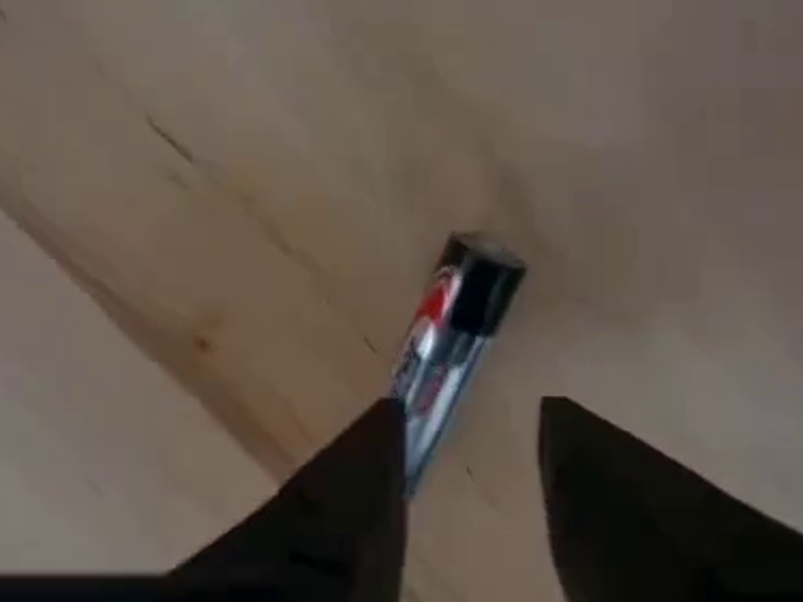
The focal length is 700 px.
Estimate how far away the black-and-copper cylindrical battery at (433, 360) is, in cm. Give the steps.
True size ≈ 1.3 cm
Edge pixels: (404, 345), (469, 378)
Size in pixels = √((469 - 404)² + (378 - 345)²) = 73 px
Distance = focal length · true size / size in pixels = 700 · 1.3 / 73 = 12.5 cm
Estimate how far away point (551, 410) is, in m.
0.098
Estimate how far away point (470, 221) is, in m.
0.120
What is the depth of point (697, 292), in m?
0.124
